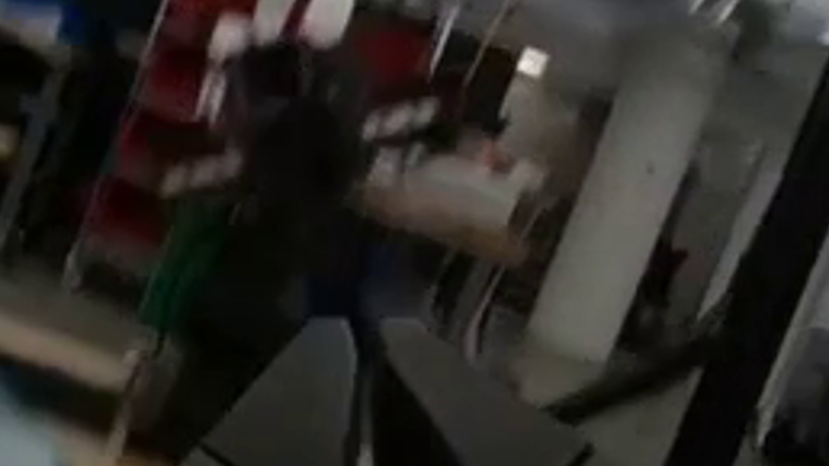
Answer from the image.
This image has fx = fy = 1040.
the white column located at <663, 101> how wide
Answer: 0.423 meters
